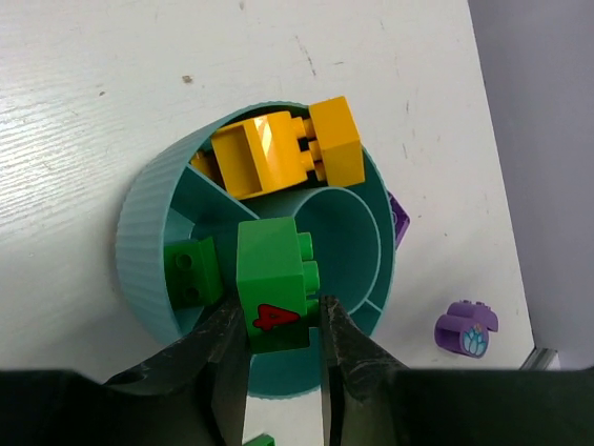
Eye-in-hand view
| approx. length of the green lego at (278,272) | 44 millimeters |
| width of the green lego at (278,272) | 26 millimeters |
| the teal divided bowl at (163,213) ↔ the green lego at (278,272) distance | 66 millimeters |
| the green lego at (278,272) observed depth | 124 millimeters |
